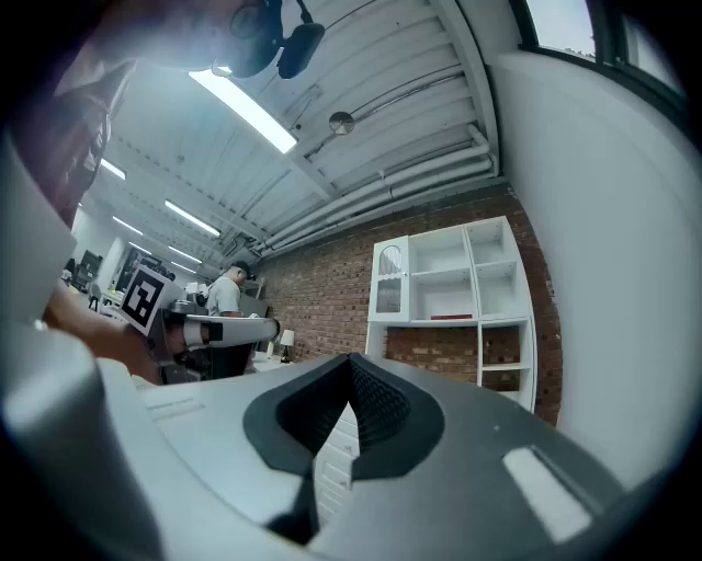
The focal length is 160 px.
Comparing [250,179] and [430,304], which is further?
[250,179]

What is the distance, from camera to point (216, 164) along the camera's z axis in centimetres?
172.3

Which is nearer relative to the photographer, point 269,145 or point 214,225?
point 269,145

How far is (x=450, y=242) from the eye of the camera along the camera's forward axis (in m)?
1.176

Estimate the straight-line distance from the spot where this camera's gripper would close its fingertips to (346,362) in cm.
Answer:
0.9

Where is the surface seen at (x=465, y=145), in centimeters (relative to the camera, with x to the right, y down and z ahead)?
(114.5, -132.0, 120.5)

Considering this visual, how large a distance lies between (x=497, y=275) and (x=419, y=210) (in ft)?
3.436

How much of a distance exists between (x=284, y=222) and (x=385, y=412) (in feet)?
10.625

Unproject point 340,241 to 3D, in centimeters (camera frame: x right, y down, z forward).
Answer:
(-14.6, -47.7, 222.3)

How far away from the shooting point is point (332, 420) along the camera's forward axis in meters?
0.084

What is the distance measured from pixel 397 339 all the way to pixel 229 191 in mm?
3205

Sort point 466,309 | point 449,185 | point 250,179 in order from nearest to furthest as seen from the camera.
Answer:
point 466,309 → point 449,185 → point 250,179

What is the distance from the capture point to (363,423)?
82mm

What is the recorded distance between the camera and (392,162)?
160.8 cm

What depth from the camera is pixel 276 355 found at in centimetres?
199.0

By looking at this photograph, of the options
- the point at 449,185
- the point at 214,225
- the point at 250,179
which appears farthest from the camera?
the point at 214,225

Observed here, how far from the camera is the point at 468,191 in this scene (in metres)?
1.368

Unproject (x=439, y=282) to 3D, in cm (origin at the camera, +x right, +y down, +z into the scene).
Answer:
(65.6, 4.1, 115.4)

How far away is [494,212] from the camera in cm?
115.3

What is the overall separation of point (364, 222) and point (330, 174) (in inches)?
29.57

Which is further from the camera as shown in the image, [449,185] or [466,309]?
[449,185]

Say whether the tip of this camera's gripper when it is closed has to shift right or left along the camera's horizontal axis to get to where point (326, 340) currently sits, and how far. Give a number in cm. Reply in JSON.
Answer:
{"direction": "left", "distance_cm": 26.4}

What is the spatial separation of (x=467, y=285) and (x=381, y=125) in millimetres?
1628

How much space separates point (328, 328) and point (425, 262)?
1198mm

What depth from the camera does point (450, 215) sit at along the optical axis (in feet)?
4.632

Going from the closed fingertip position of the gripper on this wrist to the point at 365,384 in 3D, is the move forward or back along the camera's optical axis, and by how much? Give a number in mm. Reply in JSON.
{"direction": "back", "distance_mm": 21}

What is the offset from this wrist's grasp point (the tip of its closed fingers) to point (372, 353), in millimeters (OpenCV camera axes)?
(159, 503, 1025)
